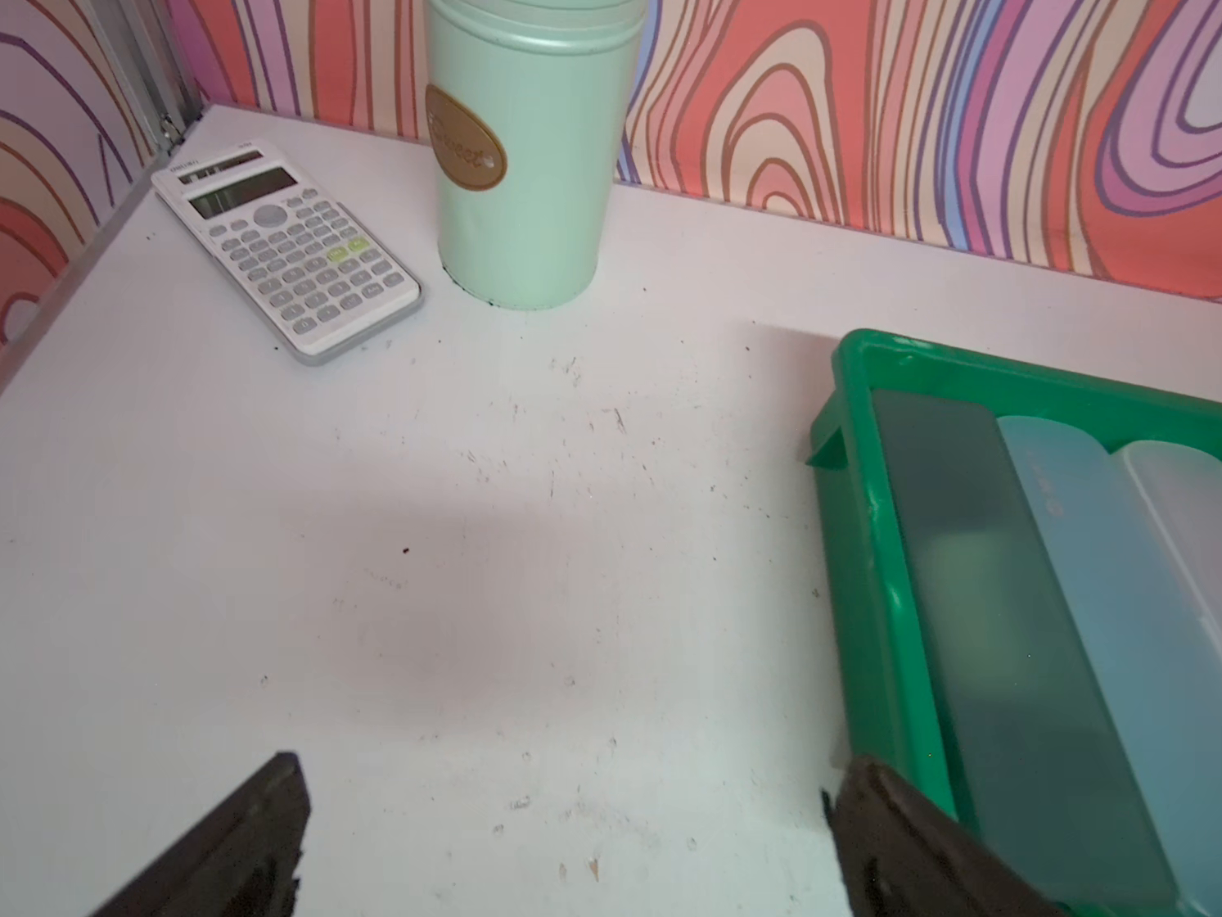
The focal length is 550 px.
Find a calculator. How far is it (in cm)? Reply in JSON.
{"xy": [329, 286], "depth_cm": 31.0}
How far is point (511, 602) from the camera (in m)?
0.253
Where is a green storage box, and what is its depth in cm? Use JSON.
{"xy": [890, 706], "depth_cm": 20.5}
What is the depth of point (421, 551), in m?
0.260
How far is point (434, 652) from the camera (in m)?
0.238
